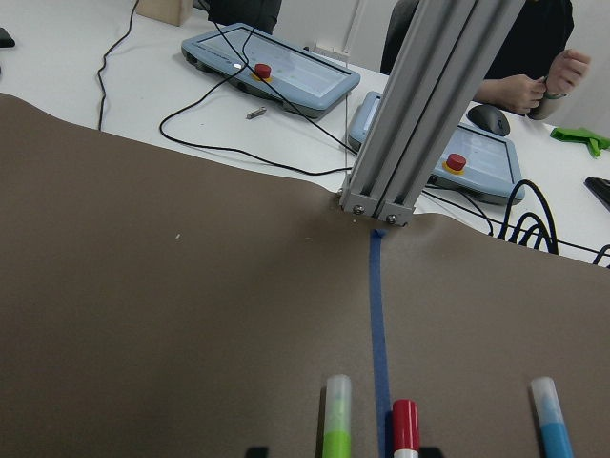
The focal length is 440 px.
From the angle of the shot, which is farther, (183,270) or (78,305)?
(183,270)

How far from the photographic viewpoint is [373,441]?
0.270 m

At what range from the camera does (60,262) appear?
31.7 centimetres

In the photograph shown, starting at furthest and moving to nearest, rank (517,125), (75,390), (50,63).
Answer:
1. (517,125)
2. (50,63)
3. (75,390)

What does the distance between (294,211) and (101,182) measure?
173 mm

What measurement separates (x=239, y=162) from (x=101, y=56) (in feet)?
1.200

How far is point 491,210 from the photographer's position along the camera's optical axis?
681 mm

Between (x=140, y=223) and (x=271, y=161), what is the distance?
32.0 centimetres

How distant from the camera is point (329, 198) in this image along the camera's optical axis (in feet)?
1.429

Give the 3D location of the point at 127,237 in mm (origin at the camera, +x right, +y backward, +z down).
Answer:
(-141, -348, 8)

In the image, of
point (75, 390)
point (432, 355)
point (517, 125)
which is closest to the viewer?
point (75, 390)

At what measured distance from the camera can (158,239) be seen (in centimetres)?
35.4

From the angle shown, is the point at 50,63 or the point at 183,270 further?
the point at 50,63

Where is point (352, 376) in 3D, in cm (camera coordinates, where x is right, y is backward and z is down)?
(3.2, -30.0, 10.1)

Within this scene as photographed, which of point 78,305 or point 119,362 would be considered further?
point 78,305

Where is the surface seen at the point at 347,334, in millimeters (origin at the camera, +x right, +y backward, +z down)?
(31, -324, 79)

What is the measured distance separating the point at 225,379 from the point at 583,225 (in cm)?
66.6

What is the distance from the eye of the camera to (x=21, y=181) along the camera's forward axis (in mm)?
366

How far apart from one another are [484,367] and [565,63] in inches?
37.36

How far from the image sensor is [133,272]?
0.325 m

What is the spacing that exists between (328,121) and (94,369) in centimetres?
60.3

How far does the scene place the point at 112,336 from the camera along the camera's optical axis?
28.5 cm

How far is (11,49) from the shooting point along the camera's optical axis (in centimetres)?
73.3
